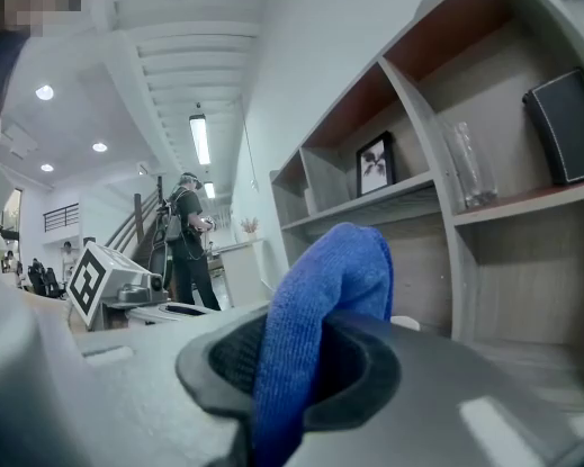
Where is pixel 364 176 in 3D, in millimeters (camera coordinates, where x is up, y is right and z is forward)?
(148, 188, 406)

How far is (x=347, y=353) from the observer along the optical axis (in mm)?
68

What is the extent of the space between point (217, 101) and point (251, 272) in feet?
7.193

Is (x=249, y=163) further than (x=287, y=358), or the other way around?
(x=249, y=163)

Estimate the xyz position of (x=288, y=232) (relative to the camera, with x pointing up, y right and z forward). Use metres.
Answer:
(0.005, -0.015, 0.756)

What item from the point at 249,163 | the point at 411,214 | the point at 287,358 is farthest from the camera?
the point at 249,163

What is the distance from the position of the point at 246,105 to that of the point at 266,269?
195.1 cm

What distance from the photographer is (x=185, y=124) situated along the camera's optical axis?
6.437 feet

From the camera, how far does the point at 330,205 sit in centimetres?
47.5

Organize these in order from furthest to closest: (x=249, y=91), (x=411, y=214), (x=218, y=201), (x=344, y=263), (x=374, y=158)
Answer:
1. (x=218, y=201)
2. (x=249, y=91)
3. (x=374, y=158)
4. (x=411, y=214)
5. (x=344, y=263)

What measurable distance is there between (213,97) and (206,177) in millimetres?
2224

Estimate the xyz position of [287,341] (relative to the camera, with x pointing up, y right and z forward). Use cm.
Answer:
(-5.0, -0.2, 7.3)

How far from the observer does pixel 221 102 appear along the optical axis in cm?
179.8

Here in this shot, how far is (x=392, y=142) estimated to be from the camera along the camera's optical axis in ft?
1.093

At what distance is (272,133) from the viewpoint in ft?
3.503

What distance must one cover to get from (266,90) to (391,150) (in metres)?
1.172

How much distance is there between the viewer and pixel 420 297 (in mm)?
356

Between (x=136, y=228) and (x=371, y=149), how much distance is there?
4.610m

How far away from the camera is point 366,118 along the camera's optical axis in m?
0.358

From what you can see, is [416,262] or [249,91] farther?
[249,91]

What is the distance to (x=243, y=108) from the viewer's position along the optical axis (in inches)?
66.24

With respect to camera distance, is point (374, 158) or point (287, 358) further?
point (374, 158)

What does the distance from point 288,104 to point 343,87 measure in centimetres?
46.2
